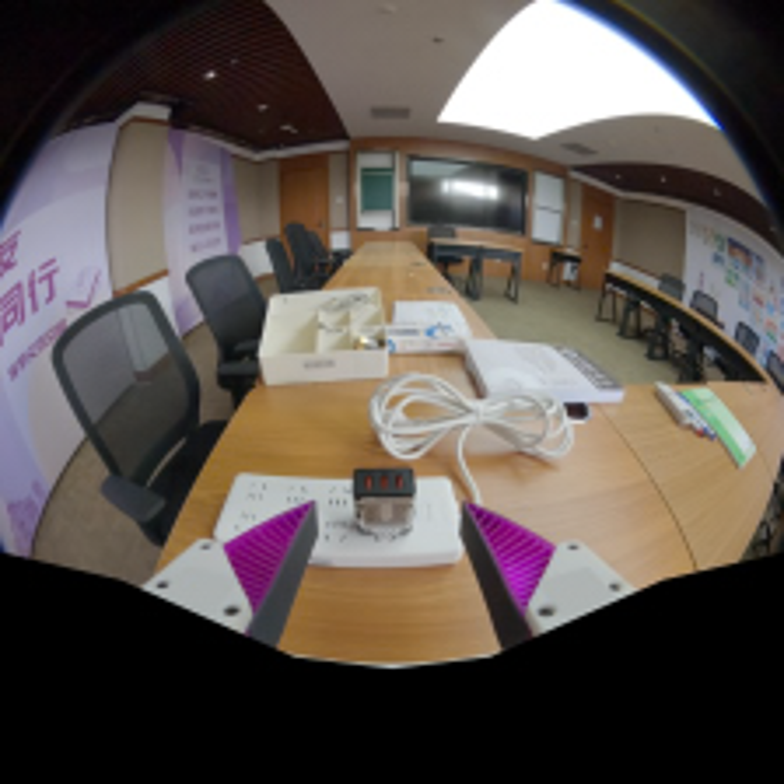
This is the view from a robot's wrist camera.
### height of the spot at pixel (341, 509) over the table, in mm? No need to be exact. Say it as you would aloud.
twenty-nine millimetres

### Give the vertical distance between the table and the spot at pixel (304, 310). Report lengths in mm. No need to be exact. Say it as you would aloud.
eighty-five millimetres

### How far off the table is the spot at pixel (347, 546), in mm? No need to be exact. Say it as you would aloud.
twenty-eight millimetres

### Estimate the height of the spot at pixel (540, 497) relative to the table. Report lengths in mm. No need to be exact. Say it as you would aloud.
zero millimetres

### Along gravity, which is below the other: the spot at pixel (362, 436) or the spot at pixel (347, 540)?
the spot at pixel (362, 436)

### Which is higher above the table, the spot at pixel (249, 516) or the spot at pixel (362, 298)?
the spot at pixel (362, 298)

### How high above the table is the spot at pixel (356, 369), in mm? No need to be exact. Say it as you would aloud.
eighteen millimetres

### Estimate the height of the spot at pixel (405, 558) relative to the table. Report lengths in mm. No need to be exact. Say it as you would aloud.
twenty millimetres

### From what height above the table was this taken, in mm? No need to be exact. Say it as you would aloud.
two hundred fifty-four millimetres

